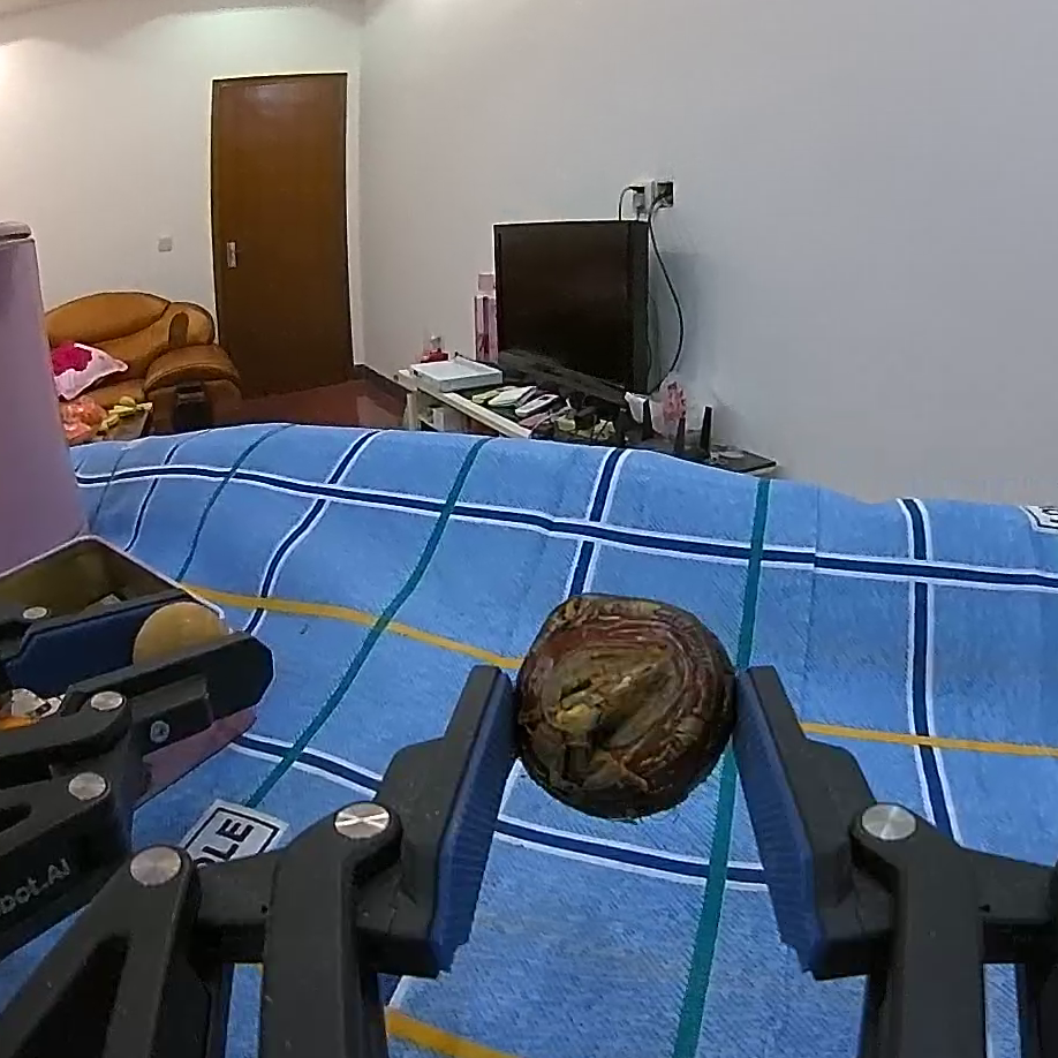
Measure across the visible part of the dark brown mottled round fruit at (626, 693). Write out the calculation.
Physical size ≈ 3.8 cm
Endpoints: (619, 821), (633, 597)
Size in the image = sqrt((633 - 619)^2 + (821 - 597)^2) = 224 px
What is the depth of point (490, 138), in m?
2.414
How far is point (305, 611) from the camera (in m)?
0.310
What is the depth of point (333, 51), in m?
3.506
